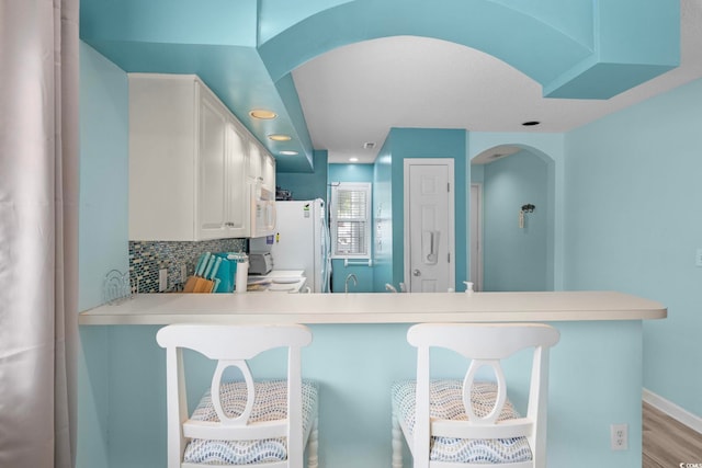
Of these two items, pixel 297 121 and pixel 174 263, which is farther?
pixel 297 121

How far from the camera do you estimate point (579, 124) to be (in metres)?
3.87

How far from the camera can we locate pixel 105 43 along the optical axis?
1.43 meters

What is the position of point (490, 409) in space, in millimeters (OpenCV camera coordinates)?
(474, 595, 1273)

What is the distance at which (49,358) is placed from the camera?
3.27 ft

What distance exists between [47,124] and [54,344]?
59 cm

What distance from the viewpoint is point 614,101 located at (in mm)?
3129

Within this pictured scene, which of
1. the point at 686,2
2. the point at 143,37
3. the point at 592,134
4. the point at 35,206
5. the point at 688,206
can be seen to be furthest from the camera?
the point at 592,134

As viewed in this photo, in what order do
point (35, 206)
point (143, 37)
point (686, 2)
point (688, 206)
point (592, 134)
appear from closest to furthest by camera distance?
point (35, 206) < point (143, 37) < point (686, 2) < point (688, 206) < point (592, 134)

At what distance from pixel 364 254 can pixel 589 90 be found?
4.39 m

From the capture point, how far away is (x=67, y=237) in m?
1.11

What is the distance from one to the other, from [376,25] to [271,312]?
49.2 inches

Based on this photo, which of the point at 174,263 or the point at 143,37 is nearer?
the point at 143,37

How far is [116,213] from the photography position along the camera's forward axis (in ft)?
5.54

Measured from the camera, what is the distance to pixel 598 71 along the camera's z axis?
5.23 ft

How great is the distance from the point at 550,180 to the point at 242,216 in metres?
3.55

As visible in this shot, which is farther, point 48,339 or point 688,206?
point 688,206

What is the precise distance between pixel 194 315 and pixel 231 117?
1413 millimetres

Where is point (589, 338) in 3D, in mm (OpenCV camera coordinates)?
(1048, 458, 1651)

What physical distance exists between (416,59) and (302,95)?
3.28 feet

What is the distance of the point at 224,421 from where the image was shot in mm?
1082

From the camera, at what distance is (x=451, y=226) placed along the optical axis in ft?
13.3

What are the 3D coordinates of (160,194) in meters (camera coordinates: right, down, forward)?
(-0.92, -0.19, 1.82)
